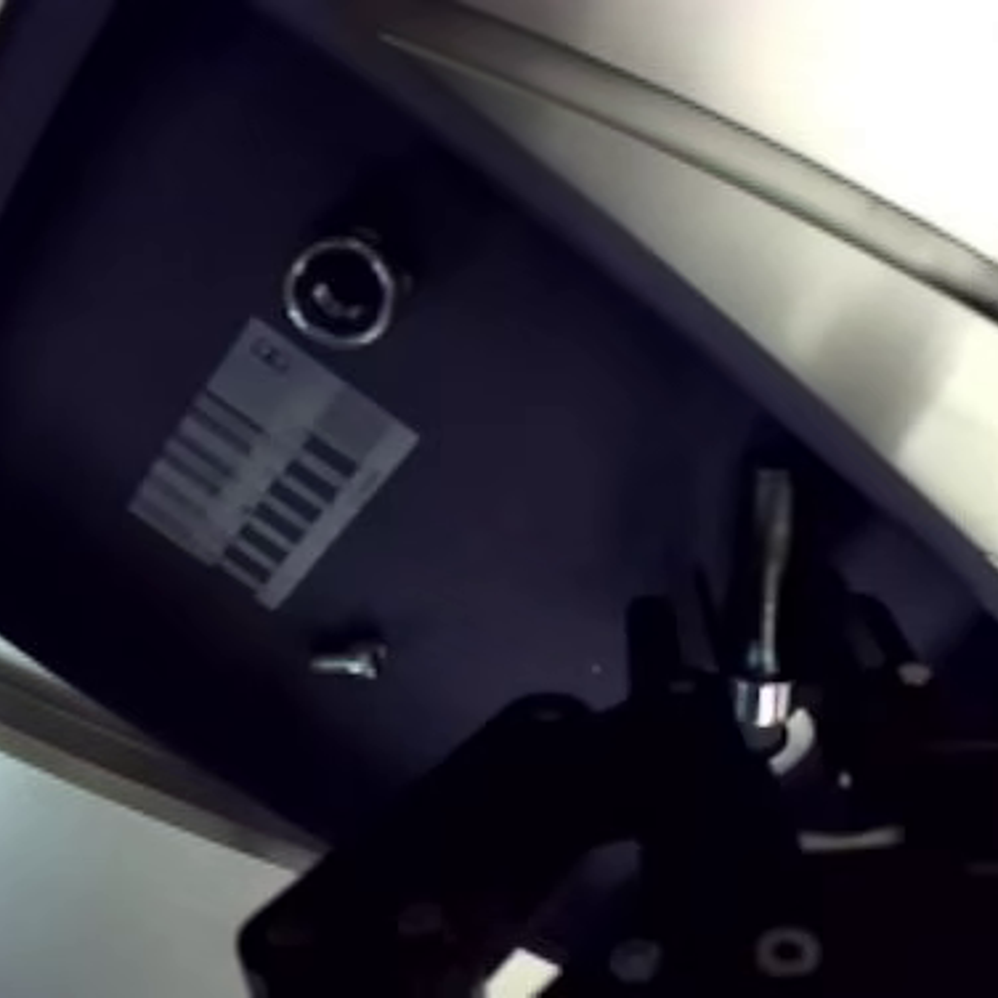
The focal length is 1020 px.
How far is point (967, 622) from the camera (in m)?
0.190
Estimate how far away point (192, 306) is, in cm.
16.4
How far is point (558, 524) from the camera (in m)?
0.183
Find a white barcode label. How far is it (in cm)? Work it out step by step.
Location: (285, 449)
Edge pixels: (189, 411), (346, 524)
Size in the image = √((346 - 189)² + (524 - 411)²) = 193 px
Actual size ≈ 3.6 cm
Depth = focal length · actual size / size in the image = 1020 · 3.6 / 193 = 19.0 cm
